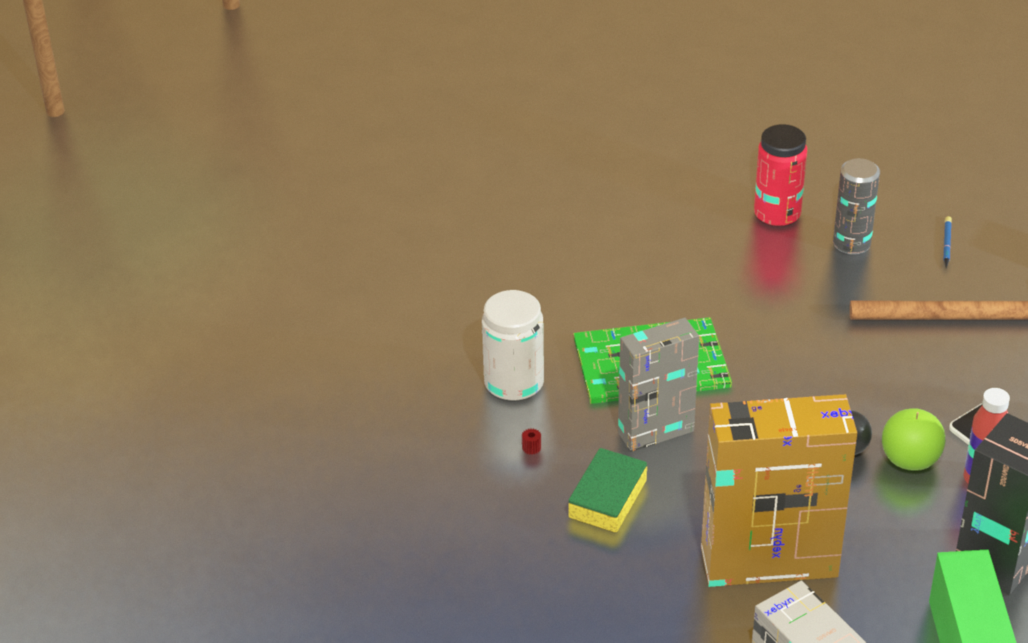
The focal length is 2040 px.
> What's the camera's distance to the gear seen at column 531, row 441 in m? Roughly is fine. Leave out the unit.
2.6
> What's the camera's distance to the spot at column 771, row 137 in m? Roughly is fine. Leave out the unit.
2.8
> What's the camera's distance to the spot at column 957, row 565 in m? Roughly is fine. Leave out the unit.
2.3
